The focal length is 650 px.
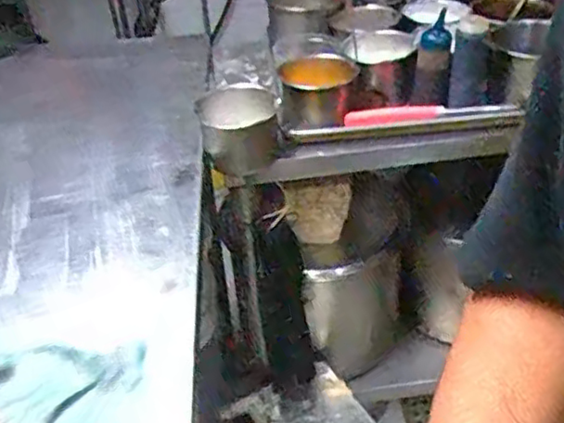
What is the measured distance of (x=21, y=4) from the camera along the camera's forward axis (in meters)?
1.068

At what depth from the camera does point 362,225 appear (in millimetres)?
1265

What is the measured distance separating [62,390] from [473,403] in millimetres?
398

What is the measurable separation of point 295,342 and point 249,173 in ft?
1.456

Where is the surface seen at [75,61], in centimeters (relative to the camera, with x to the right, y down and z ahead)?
(-43.7, -31.7, 138.0)

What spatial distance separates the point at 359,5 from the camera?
117.7 centimetres

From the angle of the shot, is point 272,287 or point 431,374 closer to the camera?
point 272,287

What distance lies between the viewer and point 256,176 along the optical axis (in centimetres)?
96.4

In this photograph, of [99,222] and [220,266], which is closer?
[99,222]

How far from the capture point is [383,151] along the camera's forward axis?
3.219 ft

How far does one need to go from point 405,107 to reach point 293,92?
17.2 cm

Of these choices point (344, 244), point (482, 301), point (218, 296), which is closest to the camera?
point (482, 301)

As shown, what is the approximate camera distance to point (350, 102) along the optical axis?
37.73 inches

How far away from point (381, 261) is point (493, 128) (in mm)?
394

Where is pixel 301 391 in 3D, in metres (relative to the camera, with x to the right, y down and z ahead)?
(0.034, 0.328, 1.190)

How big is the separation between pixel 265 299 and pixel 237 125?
38.7 cm

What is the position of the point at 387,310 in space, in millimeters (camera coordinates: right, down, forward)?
(220, 206, 1369)

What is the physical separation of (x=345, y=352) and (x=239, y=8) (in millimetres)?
1208

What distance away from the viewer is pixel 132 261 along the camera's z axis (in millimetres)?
756

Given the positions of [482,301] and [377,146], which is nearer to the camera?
[482,301]

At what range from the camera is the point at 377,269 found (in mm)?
1319

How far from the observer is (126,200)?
83.0cm

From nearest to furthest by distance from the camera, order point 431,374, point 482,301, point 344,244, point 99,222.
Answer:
point 482,301, point 99,222, point 344,244, point 431,374
